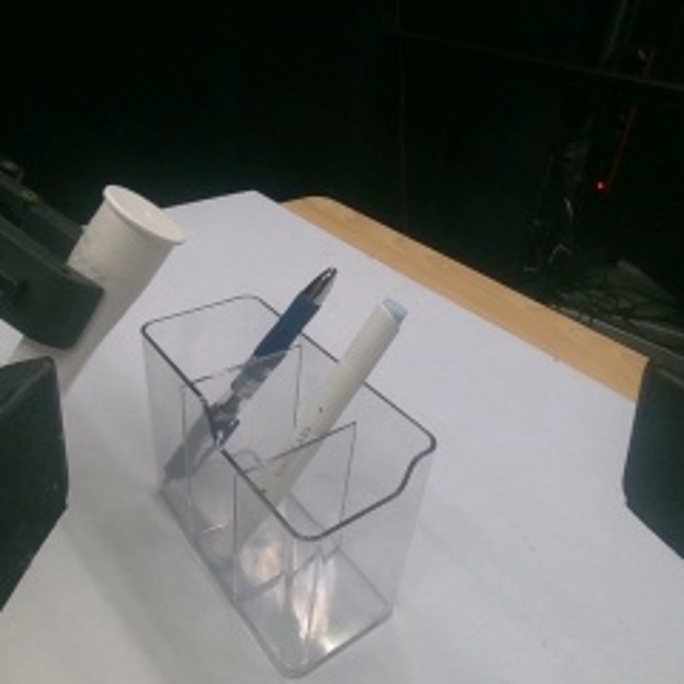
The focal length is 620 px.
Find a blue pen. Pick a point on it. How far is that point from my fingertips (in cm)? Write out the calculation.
Where the fingertips would meet: pixel (327, 389), depth ≈ 11.2 cm
Blue pen: pixel (303, 309), depth ≈ 26.5 cm
Forward = object depth - fingertip depth = 26.5 - 11.2 = 15.3 cm
Right of the fingertips ≈ 0.2 cm
Down from the fingertips ≈ -2.3 cm
Distance = sqrt(forward^2 + right^2 + down^2) = sqrt(15.3^2 + 0.2^2 + (-2.3)^2) = 15.5 cm
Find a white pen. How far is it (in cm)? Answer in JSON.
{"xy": [277, 477], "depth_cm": 24.7}
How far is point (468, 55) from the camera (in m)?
1.278
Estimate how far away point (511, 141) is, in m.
1.570
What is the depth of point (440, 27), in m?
1.525
